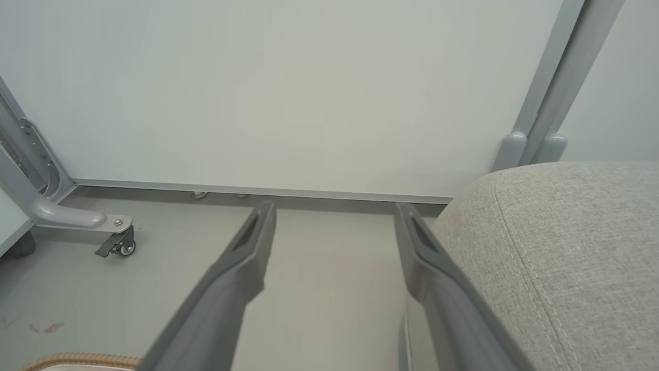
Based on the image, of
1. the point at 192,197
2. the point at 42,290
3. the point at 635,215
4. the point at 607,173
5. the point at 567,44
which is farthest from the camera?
the point at 192,197

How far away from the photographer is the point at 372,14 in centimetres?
42.2

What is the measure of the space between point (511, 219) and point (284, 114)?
40.2 cm

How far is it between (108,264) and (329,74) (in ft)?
1.894

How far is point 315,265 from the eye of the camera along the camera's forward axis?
580 mm

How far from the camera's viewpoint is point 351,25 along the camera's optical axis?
433mm

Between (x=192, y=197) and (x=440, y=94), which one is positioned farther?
(x=192, y=197)

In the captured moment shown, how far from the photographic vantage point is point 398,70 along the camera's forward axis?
0.467 metres

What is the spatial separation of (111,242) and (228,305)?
642mm

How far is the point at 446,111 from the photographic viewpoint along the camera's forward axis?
1.650 ft

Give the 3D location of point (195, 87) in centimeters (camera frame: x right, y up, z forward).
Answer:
(-23.4, 17.1, 51.0)

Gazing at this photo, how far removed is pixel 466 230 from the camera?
0.262 meters

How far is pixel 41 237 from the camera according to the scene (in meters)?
0.643

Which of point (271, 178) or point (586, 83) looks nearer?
point (586, 83)

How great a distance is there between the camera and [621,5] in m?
0.383

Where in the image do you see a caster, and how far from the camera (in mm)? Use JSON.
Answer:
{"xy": [119, 244], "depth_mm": 570}

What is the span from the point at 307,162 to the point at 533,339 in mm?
472

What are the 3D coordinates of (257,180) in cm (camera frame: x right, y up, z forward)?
(-15.3, 1.1, 63.2)

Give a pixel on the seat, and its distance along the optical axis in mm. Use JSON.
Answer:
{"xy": [602, 260], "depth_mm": 181}
